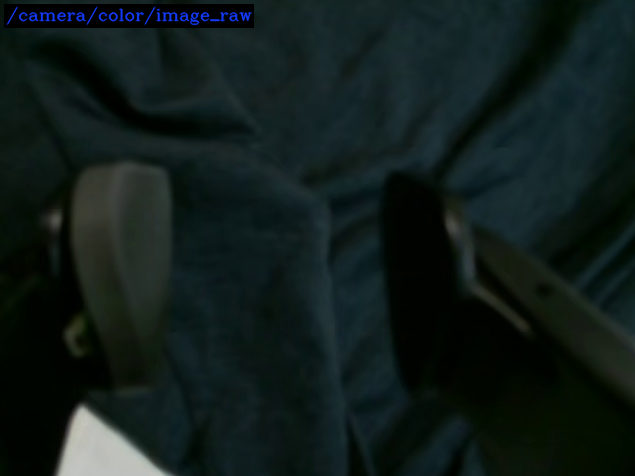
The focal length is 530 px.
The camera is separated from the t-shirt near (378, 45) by 19.0 centimetres.
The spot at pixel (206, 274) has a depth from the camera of 16.9 centimetres.
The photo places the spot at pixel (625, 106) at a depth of 20.6 centimetres.
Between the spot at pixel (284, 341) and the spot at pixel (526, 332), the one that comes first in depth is the spot at pixel (526, 332).
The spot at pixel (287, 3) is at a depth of 18.6 centimetres.
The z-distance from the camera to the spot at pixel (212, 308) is 16.7 centimetres.
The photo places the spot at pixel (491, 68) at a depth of 19.8 centimetres.
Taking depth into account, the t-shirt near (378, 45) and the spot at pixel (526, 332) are 14.3 centimetres apart.
